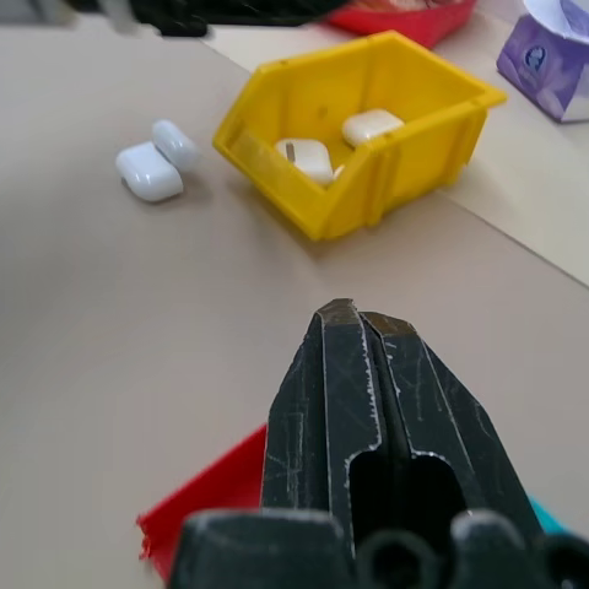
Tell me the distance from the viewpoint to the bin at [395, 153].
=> 29.2 centimeters
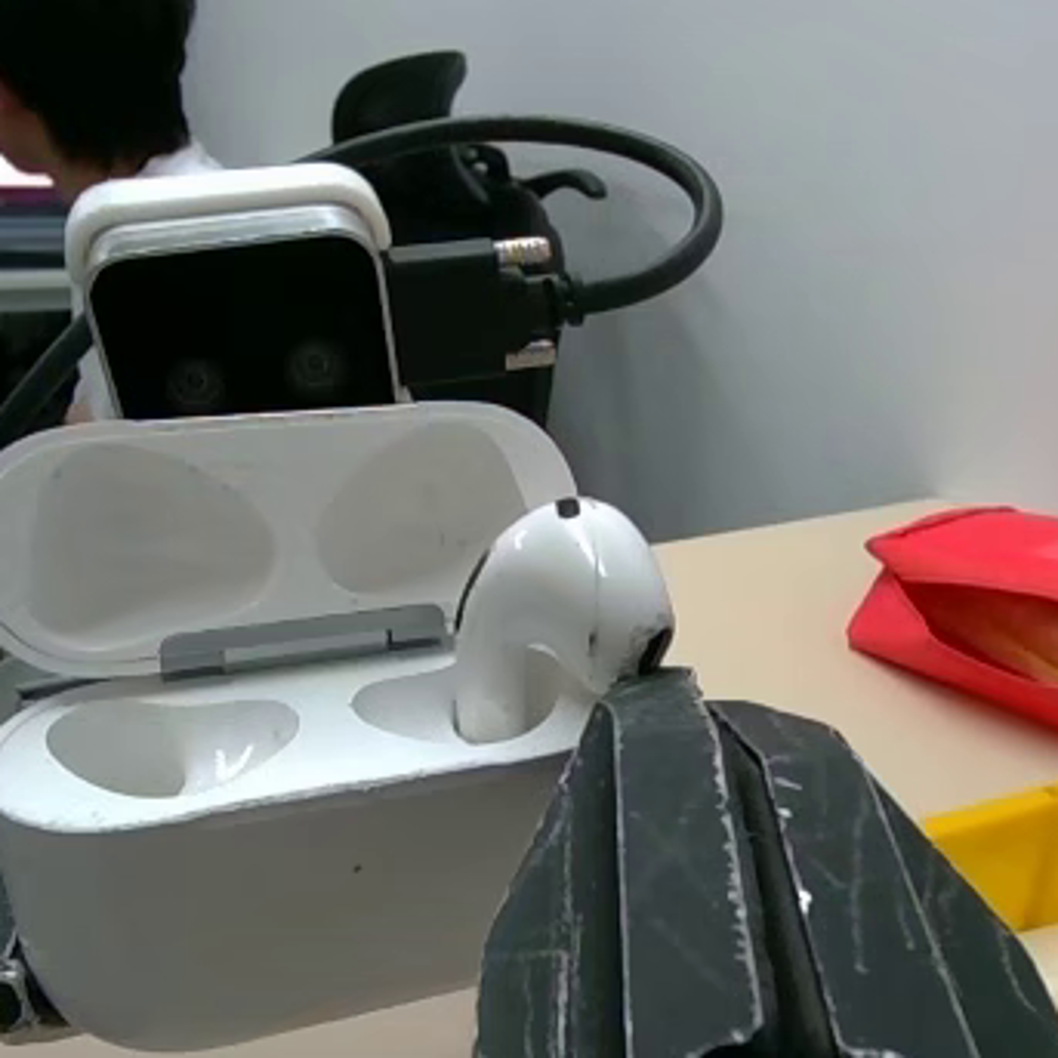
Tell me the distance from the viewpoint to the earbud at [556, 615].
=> 10.5 centimeters
